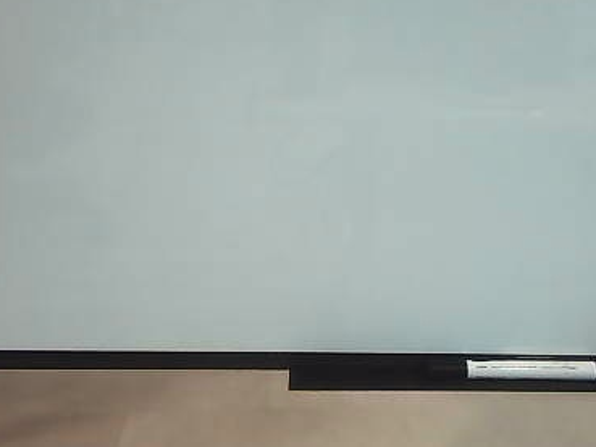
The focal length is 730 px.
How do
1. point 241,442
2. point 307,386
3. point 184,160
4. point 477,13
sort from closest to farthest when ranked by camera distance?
point 477,13, point 184,160, point 307,386, point 241,442

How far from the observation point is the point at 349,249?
1.772ft

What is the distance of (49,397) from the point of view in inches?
65.64

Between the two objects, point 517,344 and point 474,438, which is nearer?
point 517,344

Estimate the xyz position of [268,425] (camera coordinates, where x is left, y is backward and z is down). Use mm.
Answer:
(62, -1565, 433)

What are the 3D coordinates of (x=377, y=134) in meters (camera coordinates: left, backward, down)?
(-0.055, -0.508, -0.062)

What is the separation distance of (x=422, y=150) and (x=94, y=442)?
1.23 meters

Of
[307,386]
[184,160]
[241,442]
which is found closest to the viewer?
[184,160]

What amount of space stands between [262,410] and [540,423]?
0.61m

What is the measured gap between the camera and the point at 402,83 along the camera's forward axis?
49.5cm

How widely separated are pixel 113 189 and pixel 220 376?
126.6cm

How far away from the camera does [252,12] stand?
0.48 meters

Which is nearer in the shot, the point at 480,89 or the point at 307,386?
the point at 480,89

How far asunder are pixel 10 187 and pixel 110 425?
1154 mm

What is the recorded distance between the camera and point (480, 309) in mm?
557

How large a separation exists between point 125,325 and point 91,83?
0.18 metres

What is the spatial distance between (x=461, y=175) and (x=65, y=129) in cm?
27.3

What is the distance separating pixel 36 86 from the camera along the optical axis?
500mm

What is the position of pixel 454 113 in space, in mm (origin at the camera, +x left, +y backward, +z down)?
(-108, -502, -76)

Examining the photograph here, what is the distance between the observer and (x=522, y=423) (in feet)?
5.12

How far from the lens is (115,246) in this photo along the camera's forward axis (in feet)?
1.77

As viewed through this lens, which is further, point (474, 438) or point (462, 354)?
point (474, 438)

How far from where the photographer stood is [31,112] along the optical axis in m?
0.51
